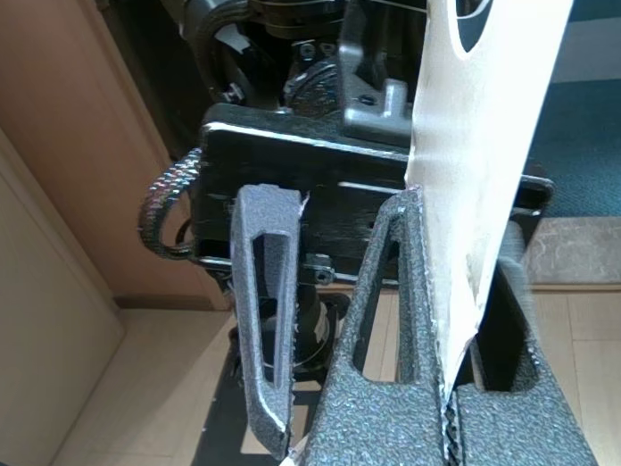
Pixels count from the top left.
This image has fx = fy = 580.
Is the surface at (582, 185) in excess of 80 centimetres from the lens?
yep
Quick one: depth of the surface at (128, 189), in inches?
55.0
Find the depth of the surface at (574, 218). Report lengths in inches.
53.8
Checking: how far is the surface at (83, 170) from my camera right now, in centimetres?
137.4
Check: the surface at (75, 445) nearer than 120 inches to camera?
yep
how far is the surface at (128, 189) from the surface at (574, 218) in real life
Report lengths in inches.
42.7
